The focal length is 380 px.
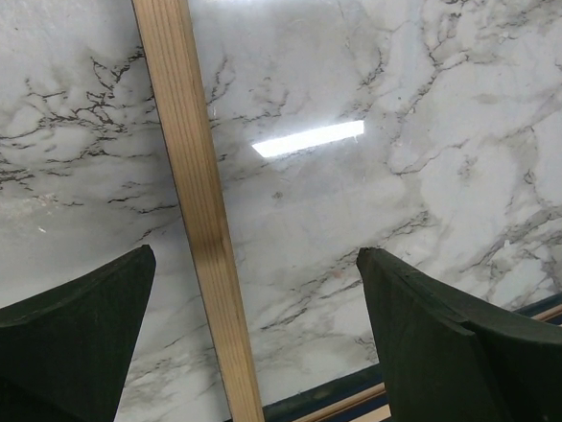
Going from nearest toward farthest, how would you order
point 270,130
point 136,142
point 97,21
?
point 97,21 < point 136,142 < point 270,130

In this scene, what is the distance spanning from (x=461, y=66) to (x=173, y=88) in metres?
0.16

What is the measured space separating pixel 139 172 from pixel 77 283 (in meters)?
0.07

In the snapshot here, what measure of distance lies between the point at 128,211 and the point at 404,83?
0.498 feet

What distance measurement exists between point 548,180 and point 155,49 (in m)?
0.28

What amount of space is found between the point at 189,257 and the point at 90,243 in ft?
0.15

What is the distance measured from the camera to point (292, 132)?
7.24 inches

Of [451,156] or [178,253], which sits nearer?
[178,253]

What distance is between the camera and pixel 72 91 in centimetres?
14.4

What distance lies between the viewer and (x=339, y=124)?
191 millimetres

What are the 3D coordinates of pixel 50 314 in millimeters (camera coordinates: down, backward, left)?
(23, -81, 51)

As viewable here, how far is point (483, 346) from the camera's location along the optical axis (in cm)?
6.7

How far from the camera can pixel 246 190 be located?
0.612 feet

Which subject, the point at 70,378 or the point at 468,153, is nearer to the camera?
the point at 70,378

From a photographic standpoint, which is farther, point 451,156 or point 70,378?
point 451,156

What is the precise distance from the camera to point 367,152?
204mm

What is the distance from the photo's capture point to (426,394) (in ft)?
0.30

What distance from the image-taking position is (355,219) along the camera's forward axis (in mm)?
218

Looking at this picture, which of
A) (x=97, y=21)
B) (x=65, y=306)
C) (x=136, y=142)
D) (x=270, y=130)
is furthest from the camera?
(x=270, y=130)

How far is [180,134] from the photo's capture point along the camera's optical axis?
0.14 meters

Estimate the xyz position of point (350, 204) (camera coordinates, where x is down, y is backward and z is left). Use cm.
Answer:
(-0.4, -21.3, -3.9)

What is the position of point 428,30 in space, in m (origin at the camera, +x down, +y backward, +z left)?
(-0.092, -0.189, -0.074)

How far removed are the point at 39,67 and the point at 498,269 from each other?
0.31 meters
